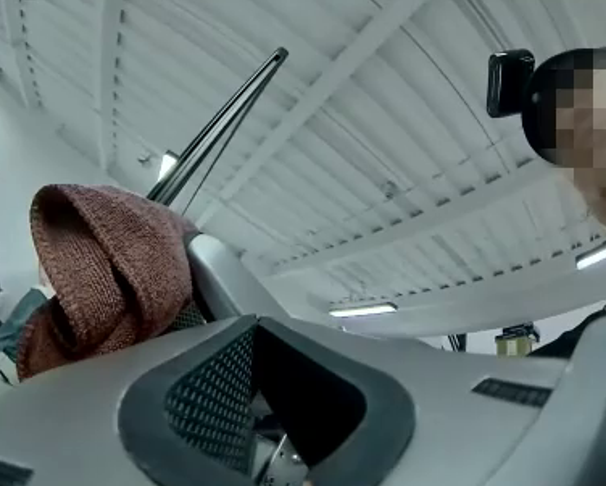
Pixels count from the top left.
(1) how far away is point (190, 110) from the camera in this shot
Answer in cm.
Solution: Point (190, 110) sits about 176.9 centimetres away.
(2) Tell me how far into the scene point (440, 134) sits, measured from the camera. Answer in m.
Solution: I'd say 1.471 metres.
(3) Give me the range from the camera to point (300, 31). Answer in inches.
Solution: Maybe 42.7 inches.
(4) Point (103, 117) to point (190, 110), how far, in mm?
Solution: Roughly 1187 millimetres in a straight line.
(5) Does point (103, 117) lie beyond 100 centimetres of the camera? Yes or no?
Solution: Yes
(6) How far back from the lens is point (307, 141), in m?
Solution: It's 1.795 metres away.
